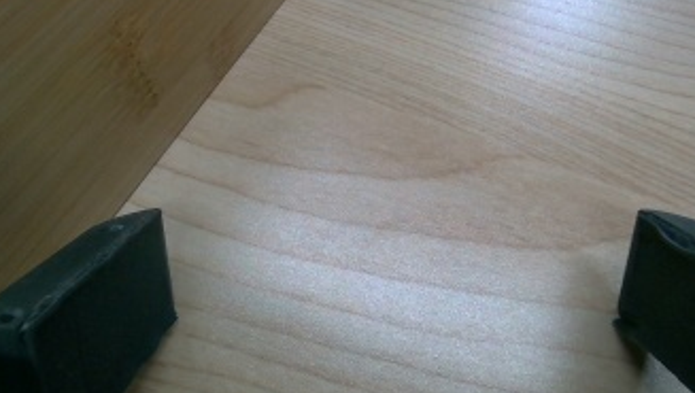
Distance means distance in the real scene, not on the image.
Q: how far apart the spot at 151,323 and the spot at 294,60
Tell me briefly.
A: Around 7.9 centimeters, point to point.
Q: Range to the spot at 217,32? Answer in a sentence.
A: The camera is 11.6 centimeters from the spot at 217,32.
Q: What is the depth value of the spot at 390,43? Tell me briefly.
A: About 12.9 centimeters from the camera.
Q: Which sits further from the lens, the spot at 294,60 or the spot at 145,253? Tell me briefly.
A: The spot at 294,60, by depth.
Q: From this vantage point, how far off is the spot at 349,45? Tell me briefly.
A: Estimated at 12.9 centimeters.
